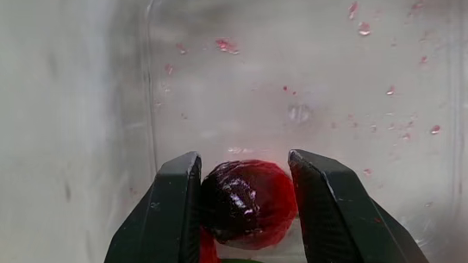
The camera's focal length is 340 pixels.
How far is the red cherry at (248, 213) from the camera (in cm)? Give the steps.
True span ≈ 2.5 cm
Opposite edges: (248, 160), (248, 248)
Span in pixels = 248 - 160 = 88 px
Distance = focal length · true span / span in pixels = 340 · 2.5 / 88 = 9.7 cm
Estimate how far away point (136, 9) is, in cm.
10.7
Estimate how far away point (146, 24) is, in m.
0.109
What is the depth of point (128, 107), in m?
0.112
